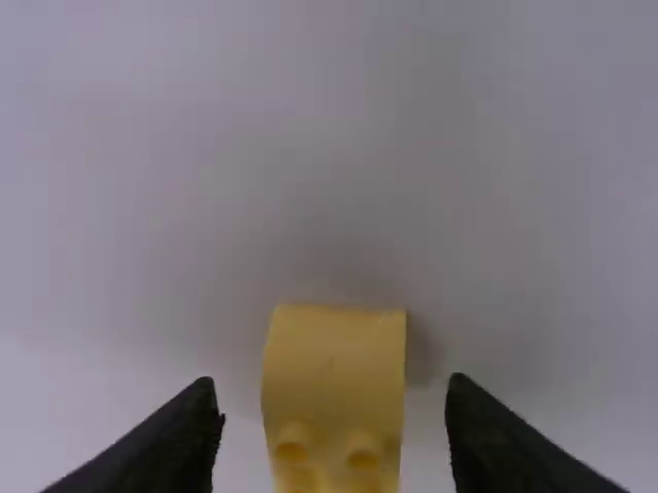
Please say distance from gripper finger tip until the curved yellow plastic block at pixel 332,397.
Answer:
1.6 centimetres.
